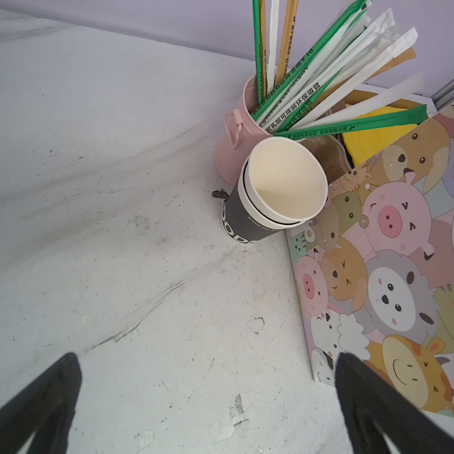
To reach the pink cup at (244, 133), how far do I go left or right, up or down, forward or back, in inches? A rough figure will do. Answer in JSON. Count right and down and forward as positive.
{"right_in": 2, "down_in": -2, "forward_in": 10}
